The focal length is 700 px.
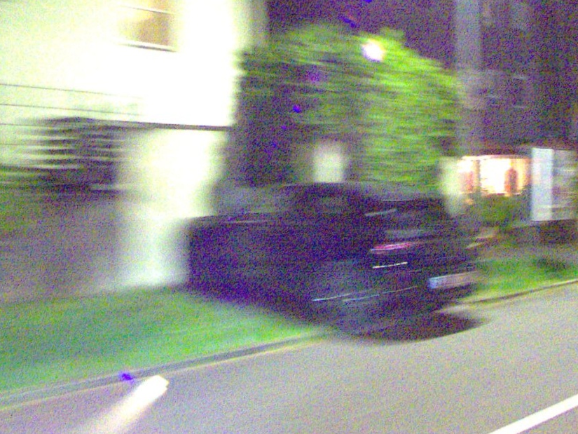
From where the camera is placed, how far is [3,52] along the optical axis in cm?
872

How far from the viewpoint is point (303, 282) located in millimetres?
7668

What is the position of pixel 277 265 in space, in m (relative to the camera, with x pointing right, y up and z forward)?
(-0.15, -0.52, 7.92)

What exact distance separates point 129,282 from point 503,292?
4646 millimetres

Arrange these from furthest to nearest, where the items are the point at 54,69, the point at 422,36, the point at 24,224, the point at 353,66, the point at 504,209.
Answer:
the point at 422,36
the point at 504,209
the point at 353,66
the point at 54,69
the point at 24,224

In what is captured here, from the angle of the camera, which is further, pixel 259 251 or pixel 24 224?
pixel 259 251

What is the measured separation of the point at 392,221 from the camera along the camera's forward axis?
7.07 meters

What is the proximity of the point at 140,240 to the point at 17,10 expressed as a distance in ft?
11.4

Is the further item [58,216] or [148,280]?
[148,280]

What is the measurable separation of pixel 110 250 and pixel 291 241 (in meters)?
2.05

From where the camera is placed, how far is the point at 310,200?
8158 mm

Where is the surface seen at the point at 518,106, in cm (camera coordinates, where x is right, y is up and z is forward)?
(918, 431, 2847)

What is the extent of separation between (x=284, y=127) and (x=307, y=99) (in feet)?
2.05

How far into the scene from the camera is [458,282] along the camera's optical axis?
723cm

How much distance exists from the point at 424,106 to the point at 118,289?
22.5 ft

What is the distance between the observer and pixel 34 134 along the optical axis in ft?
27.8

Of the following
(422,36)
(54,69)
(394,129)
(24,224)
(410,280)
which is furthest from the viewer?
(422,36)

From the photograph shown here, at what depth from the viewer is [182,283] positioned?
9462 mm

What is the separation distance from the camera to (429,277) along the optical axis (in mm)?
6995

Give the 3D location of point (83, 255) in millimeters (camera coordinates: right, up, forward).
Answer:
(-2279, -407, 7569)

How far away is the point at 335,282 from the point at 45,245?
308 cm

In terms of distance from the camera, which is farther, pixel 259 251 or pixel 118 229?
pixel 259 251

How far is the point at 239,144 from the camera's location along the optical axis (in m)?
11.5
